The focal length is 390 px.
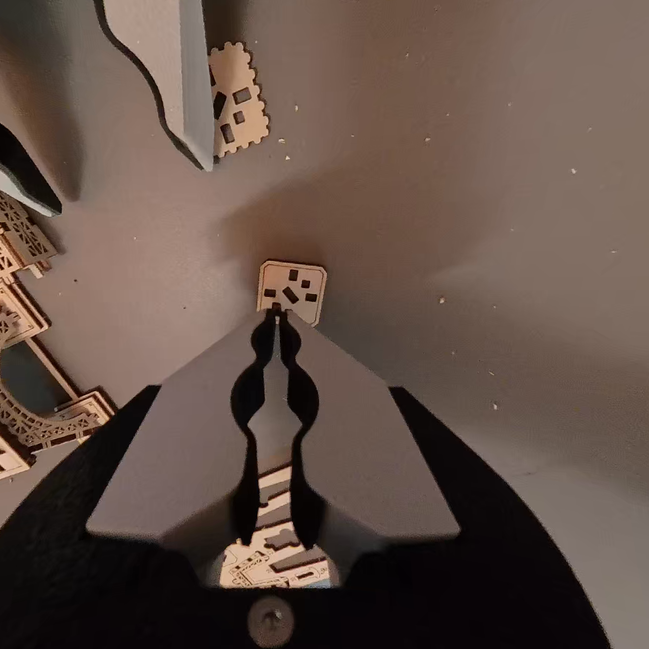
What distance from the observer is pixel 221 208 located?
14.2cm

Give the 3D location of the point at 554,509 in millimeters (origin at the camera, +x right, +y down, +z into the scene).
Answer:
(121, 101, 220)

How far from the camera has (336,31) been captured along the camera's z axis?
0.13 meters

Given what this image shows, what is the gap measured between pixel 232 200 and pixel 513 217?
10.2cm

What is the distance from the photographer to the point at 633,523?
22.8cm

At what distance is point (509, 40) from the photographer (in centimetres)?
13.3

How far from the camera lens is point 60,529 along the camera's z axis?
56 mm

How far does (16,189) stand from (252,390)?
8.9 cm

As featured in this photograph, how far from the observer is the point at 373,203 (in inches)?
5.81

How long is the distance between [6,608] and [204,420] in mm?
45

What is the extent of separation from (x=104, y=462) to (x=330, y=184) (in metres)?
0.12

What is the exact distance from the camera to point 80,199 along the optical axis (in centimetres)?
13.5

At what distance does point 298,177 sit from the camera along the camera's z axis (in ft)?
0.46

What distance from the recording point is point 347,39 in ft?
0.42

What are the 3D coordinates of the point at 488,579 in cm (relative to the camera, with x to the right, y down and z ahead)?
(2.4, 3.9, 5.9)

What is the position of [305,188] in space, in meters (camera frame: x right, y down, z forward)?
(-0.008, -0.048, 0.143)

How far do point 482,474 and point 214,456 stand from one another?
2.07 inches
